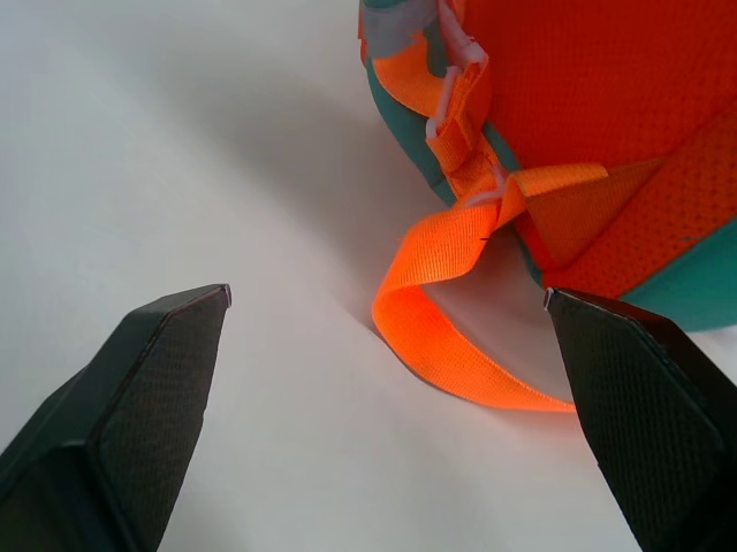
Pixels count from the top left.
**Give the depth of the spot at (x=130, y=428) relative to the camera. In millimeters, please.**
61 mm

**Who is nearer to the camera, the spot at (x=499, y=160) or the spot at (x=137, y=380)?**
the spot at (x=137, y=380)

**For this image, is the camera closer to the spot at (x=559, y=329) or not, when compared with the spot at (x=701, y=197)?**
yes

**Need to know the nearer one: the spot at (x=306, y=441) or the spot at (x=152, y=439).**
the spot at (x=152, y=439)

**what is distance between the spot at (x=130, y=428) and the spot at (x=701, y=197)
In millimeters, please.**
146 mm

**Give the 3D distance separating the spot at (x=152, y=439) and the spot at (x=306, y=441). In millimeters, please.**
103 mm

